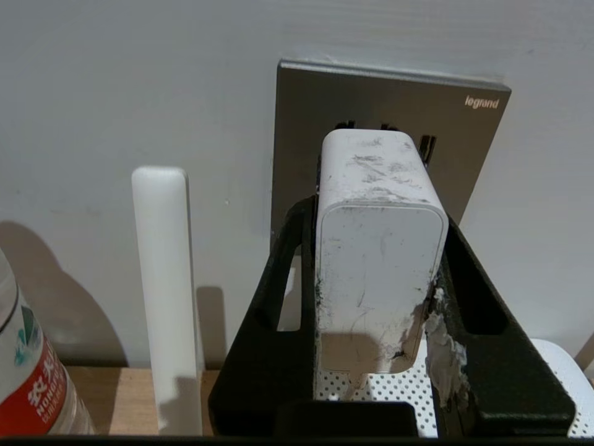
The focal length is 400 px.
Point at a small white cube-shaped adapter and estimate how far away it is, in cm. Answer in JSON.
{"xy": [378, 248], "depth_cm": 9.3}
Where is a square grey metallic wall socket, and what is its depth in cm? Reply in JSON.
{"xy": [389, 105], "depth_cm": 14.7}
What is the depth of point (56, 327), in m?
0.232
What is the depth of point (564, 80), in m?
0.154
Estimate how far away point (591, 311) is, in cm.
23.8
